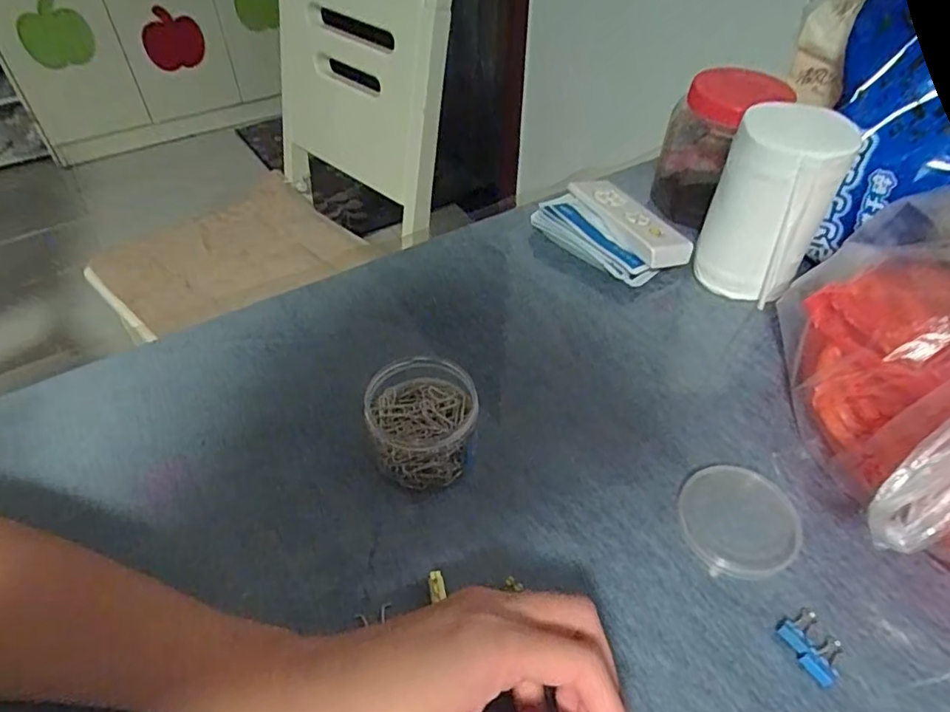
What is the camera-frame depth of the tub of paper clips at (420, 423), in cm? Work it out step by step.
Edge pixels: (420, 356), (420, 490)
Actual size parallel to the image plane ≈ 8.5 cm
Size in the image = 490 - 356 = 134 px
Focal length ≈ 580 px
Distance = focal length · actual size / size in the image = 580 · 8.5 / 134 = 36.8 cm
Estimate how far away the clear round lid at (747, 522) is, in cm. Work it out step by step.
Edge pixels: (680, 524), (801, 524)
Actual size parallel to the image plane ≈ 7.3 cm
Size in the image = 801 - 680 = 121 px
Distance = focal length · actual size / size in the image = 580 · 7.3 / 121 = 35.0 cm
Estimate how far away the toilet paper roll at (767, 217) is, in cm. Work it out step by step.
Edge pixels: (814, 106), (730, 299)
Actual size parallel to the image plane ≈ 16.9 cm
Size in the image = √((814 - 730)² + (299 - 106)²) = 210 px
Distance = focal length · actual size / size in the image = 580 · 16.9 / 210 = 46.7 cm
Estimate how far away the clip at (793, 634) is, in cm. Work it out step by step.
Edge pixels: (801, 609), (800, 655)
Actual size parallel to the image plane ≈ 2.4 cm
Size in the image = √((801 - 800)² + (655 - 609)²) = 46 px
Distance = focal length · actual size / size in the image = 580 · 2.4 / 46 = 30.3 cm
